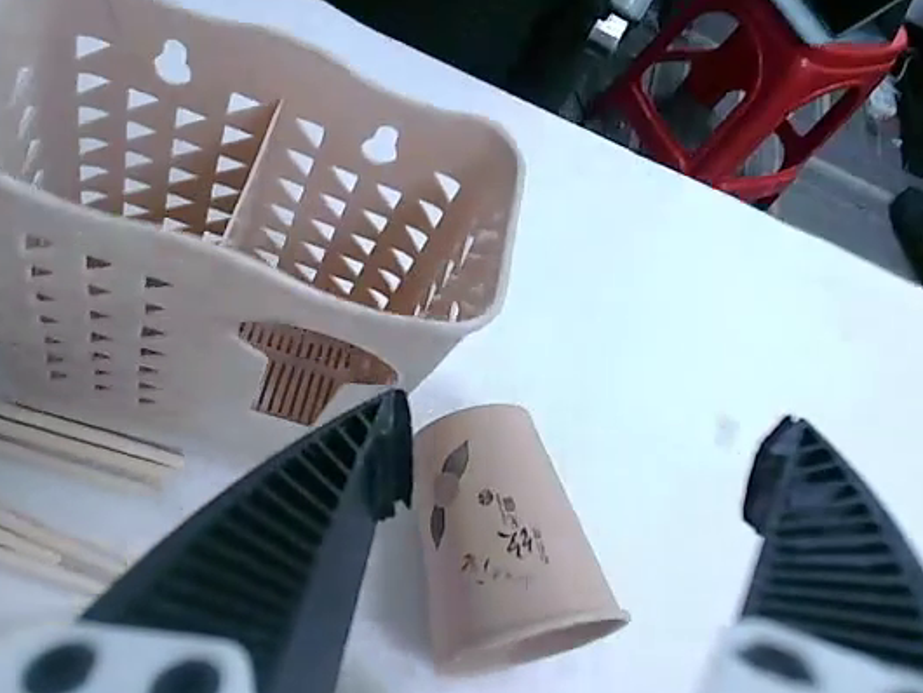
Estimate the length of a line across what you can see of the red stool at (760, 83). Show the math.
Physical size ≈ 34.2 cm
Opposite edges: (681, 12), (824, 140)
Size in pixels = √((824 − 681)² + (140 − 12)²) = 192 px
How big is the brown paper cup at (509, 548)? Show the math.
Physical size ≈ 10.3 cm
Opposite edges: (474, 407), (537, 657)
Size in pixels = √((537 − 474)² + (657 − 407)²) = 258 px
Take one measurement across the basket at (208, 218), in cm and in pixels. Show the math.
Physical size ≈ 15.9 cm
Opposite edges: (124, 417), (268, 32)
Size in pixels = √((268 − 124)² + (417 − 32)²) = 411 px
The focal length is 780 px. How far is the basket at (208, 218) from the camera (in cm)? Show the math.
Depth = focal length × physical size / size in pixels = 780 × 15.9 / 411 = 30.2 cm
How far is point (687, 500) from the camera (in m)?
0.379
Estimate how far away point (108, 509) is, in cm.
30.0
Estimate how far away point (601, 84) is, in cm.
146.4
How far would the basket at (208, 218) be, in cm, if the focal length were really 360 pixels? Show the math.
Depth = focal length × physical size / size in pixels = 360 × 15.9 / 411 = 13.9 cm
